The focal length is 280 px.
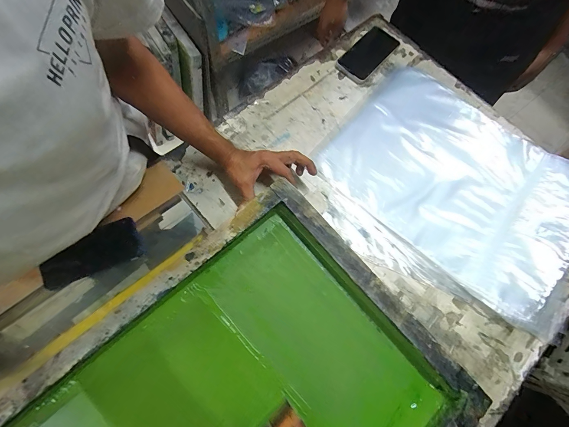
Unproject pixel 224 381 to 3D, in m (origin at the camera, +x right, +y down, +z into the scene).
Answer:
(-0.090, 0.252, 0.427)

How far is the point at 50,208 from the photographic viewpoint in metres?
0.27

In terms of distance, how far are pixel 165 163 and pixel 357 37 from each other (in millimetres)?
529

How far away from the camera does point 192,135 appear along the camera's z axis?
471 millimetres

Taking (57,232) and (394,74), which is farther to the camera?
(394,74)

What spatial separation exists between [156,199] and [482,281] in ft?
1.96

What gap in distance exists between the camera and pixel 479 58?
0.79 meters

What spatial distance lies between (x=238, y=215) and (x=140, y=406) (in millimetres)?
313

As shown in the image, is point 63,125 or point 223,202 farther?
point 223,202

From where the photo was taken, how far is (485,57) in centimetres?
78.4

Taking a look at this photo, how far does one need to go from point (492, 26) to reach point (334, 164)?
54.7 cm

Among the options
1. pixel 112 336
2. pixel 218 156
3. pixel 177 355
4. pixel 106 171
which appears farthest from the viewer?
pixel 218 156

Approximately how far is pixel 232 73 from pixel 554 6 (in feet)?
3.97

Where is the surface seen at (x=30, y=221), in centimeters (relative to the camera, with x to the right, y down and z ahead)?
(-22.4, 0.7, 25.0)

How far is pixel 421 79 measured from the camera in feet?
2.08

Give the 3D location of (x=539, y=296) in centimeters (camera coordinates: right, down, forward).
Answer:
(42.8, 13.9, 47.6)

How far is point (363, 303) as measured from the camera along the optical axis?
47.5 cm

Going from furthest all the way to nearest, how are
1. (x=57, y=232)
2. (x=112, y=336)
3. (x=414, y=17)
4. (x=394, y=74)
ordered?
(x=414, y=17), (x=394, y=74), (x=112, y=336), (x=57, y=232)

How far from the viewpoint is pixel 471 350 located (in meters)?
0.48

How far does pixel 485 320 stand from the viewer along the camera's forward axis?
492mm

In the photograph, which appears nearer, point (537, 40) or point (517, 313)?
point (517, 313)

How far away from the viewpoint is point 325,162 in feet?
1.85

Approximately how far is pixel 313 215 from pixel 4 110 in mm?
375
